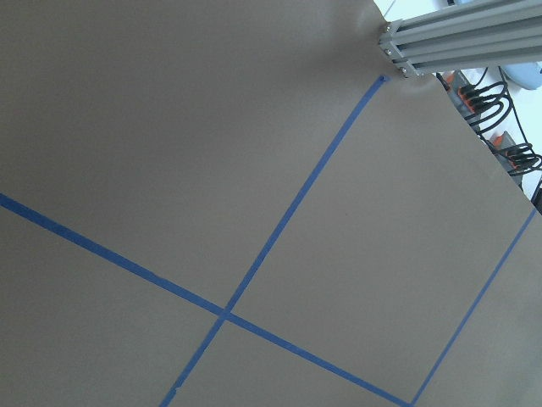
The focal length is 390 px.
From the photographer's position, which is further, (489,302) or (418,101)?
(489,302)

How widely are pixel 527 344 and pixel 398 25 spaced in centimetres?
66.2

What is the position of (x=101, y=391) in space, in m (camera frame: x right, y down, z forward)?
(-0.184, 0.200, 0.425)

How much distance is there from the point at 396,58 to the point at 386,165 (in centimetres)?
13.3

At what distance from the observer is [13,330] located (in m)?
0.376

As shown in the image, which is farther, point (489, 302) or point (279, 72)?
point (489, 302)

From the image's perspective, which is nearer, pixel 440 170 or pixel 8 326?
pixel 8 326

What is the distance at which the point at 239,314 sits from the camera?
0.477 meters

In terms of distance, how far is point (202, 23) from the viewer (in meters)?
0.391

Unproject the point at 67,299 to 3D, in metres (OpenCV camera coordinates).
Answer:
(-0.203, 0.093, 0.392)

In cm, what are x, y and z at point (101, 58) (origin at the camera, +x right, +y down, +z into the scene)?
(-15.6, -13.5, 36.1)

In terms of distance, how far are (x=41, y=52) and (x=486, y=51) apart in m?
0.411

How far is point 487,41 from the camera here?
0.368m

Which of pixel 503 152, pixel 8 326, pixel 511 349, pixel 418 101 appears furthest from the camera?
pixel 511 349

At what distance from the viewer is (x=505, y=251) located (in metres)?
0.666

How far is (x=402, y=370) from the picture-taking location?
621 mm

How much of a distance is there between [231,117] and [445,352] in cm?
52.7

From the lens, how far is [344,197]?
0.506m

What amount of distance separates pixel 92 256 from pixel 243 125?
0.206m

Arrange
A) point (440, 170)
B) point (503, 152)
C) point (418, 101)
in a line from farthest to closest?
point (503, 152) > point (440, 170) > point (418, 101)

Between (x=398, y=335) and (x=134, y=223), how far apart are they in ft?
1.400

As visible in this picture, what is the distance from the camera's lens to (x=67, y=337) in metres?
0.399

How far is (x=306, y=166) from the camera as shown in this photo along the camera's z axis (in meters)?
0.474
